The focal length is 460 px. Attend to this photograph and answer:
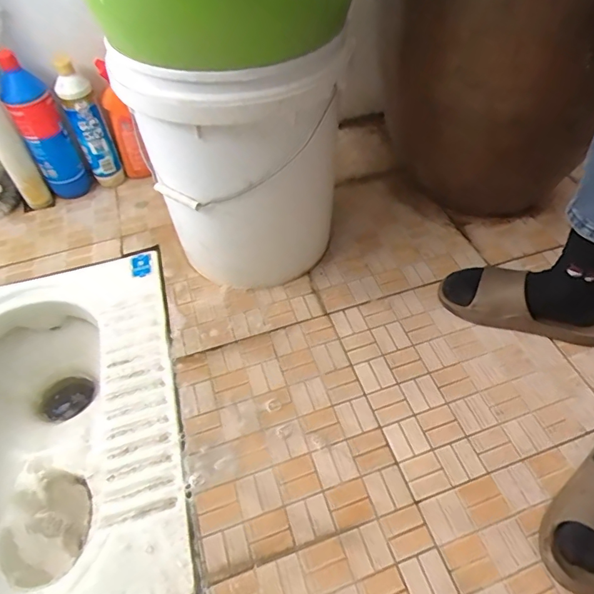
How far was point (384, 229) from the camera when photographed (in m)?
0.84

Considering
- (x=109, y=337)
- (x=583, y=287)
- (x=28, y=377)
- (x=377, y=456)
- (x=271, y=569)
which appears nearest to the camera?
(x=271, y=569)

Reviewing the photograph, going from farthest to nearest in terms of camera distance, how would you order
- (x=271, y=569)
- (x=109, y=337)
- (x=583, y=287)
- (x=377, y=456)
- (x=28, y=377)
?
(x=28, y=377) → (x=109, y=337) → (x=583, y=287) → (x=377, y=456) → (x=271, y=569)

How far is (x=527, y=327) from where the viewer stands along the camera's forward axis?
0.66 meters

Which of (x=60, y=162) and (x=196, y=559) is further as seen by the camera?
(x=60, y=162)

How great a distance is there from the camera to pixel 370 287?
751 mm

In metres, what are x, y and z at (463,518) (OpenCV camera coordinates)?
(0.190, 0.253, 0.527)

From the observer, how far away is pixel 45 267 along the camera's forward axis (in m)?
0.82

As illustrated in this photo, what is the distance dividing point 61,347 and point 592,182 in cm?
83.6

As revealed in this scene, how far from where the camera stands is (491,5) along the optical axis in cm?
48.5

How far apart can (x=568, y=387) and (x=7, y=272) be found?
90.1cm

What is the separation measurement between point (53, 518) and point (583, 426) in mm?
700

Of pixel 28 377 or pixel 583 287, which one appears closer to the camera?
pixel 583 287

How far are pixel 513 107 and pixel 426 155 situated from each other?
0.15m

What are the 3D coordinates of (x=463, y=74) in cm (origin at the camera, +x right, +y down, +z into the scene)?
(20.3, -27.3, 55.0)

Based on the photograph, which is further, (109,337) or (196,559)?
(109,337)

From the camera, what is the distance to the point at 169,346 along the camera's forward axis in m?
0.69

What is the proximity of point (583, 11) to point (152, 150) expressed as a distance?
0.50 m

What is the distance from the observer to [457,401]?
0.62m

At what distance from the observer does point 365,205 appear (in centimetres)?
86.7

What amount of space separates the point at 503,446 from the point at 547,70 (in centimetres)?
45.9

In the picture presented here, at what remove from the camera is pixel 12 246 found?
2.802ft

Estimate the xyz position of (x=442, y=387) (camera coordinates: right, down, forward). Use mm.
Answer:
(202, 124, 631)
